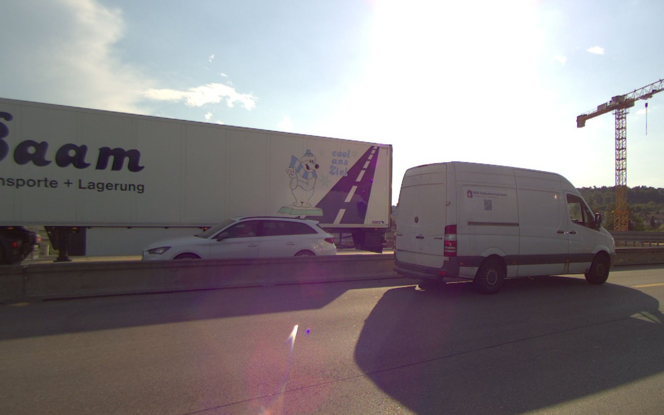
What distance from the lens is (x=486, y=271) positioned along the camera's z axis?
770 centimetres

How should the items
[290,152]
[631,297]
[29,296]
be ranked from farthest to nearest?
[290,152] → [631,297] → [29,296]

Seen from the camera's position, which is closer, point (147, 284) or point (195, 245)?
point (147, 284)

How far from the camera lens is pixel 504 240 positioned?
780 cm

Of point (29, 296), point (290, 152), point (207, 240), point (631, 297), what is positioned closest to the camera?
point (29, 296)

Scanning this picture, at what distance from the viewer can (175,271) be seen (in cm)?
750

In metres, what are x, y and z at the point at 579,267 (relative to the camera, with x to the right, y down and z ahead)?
(5.84, 1.35, 8.84)

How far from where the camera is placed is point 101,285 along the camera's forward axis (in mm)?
6918

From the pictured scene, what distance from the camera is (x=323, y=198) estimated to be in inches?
506

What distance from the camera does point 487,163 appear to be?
788 centimetres

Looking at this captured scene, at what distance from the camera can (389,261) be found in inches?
305

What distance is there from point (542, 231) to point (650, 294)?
2.28 m

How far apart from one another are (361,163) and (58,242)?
29.2 ft

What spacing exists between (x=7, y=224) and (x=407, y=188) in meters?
10.4

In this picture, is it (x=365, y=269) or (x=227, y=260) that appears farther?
(x=365, y=269)

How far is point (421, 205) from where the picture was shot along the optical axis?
7063 millimetres

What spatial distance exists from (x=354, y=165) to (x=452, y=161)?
6.07 metres

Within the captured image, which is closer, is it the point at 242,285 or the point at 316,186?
the point at 242,285

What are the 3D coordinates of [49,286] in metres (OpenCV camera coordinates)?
(-4.69, 1.28, 6.65)

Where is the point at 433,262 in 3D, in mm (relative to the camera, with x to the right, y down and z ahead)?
(1876, 986, 7074)

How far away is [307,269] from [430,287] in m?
2.68

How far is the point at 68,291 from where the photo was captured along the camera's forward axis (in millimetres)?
6752

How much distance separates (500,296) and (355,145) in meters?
7.61
